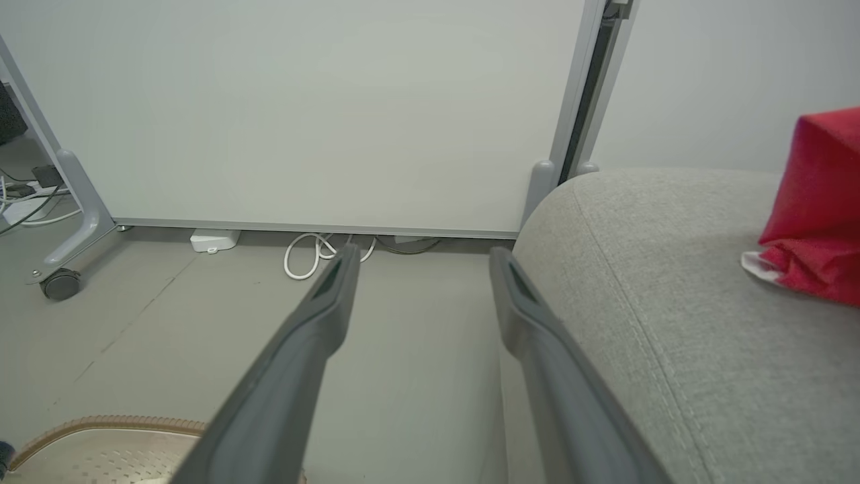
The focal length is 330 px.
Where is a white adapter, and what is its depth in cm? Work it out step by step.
Location: (215, 238)
Opposite edges: (190, 240), (236, 242)
Span in pixels = sqrt((236 - 190)^2 + (242 - 240)^2) = 46 px
Real span: about 10.1 cm
Depth = focal length * real span / span in pixels = 330 * 10.1 / 46 = 72.5 cm
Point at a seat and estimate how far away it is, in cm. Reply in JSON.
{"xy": [672, 302], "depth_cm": 18.8}
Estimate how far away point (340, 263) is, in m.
0.095
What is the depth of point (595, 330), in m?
0.207
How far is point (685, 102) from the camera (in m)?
0.529
